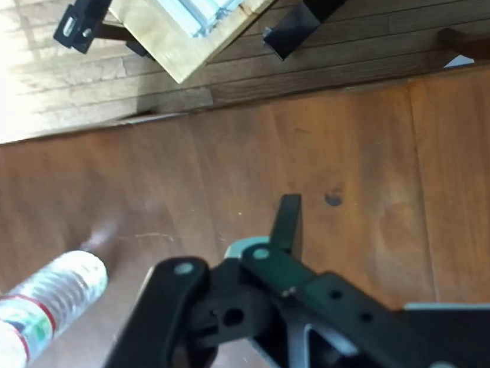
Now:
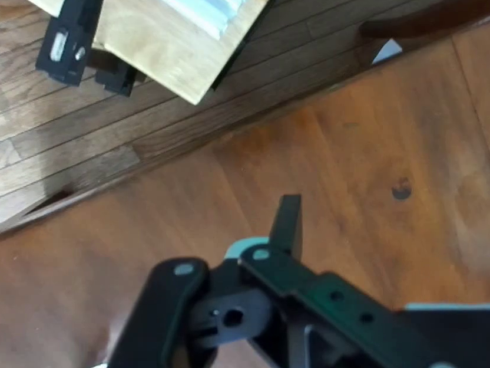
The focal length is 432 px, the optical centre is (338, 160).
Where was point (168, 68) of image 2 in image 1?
[163, 51]
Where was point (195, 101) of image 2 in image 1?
[179, 81]
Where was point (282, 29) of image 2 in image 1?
[364, 18]
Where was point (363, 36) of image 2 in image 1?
[438, 42]
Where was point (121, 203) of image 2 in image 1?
[117, 141]
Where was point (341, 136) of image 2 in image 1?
[292, 138]
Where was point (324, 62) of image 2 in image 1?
[394, 57]
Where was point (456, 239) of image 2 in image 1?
[374, 253]
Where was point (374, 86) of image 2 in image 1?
[328, 106]
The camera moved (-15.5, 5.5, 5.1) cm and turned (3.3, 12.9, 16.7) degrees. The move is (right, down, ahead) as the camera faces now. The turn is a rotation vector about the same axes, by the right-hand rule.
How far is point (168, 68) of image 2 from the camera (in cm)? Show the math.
Same point in image 1: (163, 51)
Lens distortion: small
With the camera's turn undone = (163, 51) rotated by (-3.3, -12.9, -16.7) degrees = (15, 141)
Shift in x = 15 - 168 = -153 px
Pixels from centre = 15 - 338 = -323 px
Depth = (focal length · move right - pixels from centre · move ahead) / shift = (432 · (-15.5) - (-323) · 5.1) / (-153) = (-6696 - (-1647.3)) / (-153) = -5048.7 / (-153) = 33.0 cm
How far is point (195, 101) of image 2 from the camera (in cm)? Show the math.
Same point in image 1: (179, 81)
Lens distortion: small
With the camera's turn undone = (179, 81) rotated by (-3.3, -12.9, -16.7) degrees = (44, 168)
Shift in x = 44 - 195 = -151 px
Pixels from centre = 44 - 338 = -294 px
Depth = (focal length · move right - pixels from centre · move ahead) / shift = (432 · (-15.5) - (-294) · 5.1) / (-151) = (-6696 - (-1499.4)) / (-151) = -5196.6 / (-151) = 34.4 cm
